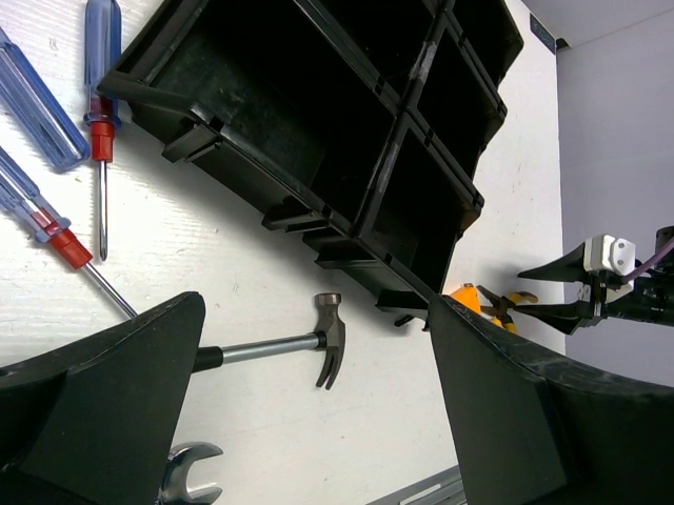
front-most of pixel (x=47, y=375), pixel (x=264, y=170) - pixel (x=47, y=375)
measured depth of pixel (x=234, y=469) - 31 centimetres
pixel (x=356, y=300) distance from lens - 40 centimetres
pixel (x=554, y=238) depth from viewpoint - 72 centimetres
